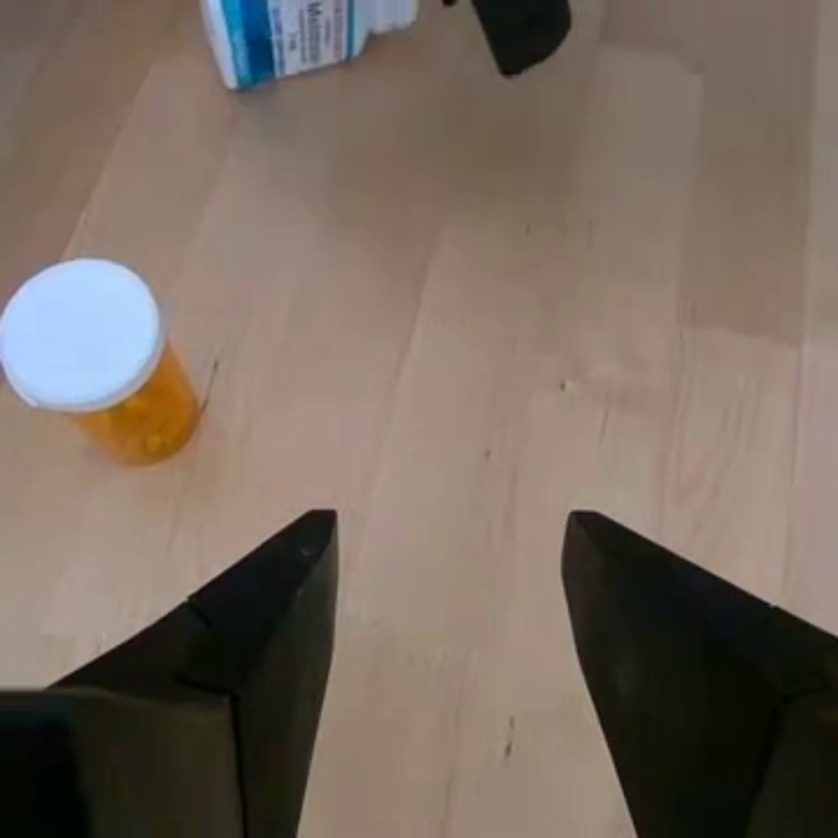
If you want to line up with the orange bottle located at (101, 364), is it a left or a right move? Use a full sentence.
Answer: In this image, the orange bottle located at (101, 364) sits on the gripper's left.
